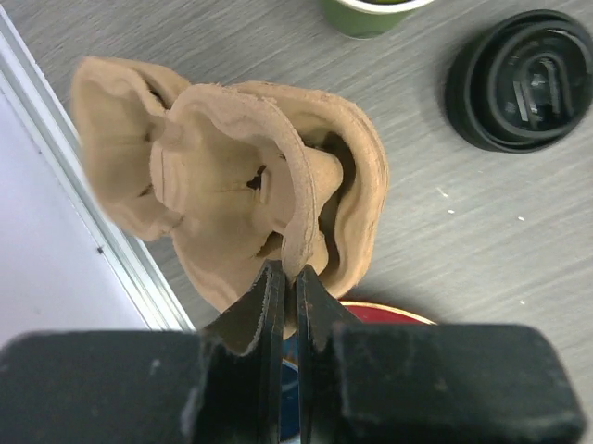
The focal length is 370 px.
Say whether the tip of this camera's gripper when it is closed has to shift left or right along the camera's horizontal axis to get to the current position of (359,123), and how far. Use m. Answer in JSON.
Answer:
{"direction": "right", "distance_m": 0.031}

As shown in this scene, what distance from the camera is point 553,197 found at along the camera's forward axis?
11.10 inches

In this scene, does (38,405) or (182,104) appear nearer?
(38,405)

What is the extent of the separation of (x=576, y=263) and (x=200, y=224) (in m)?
0.30

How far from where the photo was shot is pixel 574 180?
0.28 meters

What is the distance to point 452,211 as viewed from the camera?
0.952 ft

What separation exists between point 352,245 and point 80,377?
14.4 centimetres

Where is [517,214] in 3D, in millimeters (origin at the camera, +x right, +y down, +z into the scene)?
(175, -8, 287)

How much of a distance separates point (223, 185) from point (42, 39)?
0.723 feet

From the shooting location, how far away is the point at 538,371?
0.03m

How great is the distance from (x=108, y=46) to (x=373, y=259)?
26.9 cm

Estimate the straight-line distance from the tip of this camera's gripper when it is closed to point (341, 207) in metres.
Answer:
0.04

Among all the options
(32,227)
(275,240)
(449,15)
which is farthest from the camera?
(32,227)

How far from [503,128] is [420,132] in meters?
0.06

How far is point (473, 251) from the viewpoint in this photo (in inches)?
11.68

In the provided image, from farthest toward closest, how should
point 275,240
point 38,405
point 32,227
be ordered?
point 32,227
point 275,240
point 38,405

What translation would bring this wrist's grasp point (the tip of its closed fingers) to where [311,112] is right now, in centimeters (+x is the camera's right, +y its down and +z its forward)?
(1.0, -7.0, 2.0)

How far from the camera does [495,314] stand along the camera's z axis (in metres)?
0.31

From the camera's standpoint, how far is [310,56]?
0.27m

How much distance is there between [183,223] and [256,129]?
8.1 cm

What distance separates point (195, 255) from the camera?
7.48 inches

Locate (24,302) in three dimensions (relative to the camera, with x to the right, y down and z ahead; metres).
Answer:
(-0.205, 0.060, 0.270)

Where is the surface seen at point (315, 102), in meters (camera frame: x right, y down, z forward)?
(0.008, -0.056, 0.168)

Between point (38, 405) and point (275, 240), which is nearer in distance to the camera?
point (38, 405)

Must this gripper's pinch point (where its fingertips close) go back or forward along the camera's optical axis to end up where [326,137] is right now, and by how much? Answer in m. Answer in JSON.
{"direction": "forward", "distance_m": 0.024}

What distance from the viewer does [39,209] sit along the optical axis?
1.041 ft

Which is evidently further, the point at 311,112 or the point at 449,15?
the point at 449,15
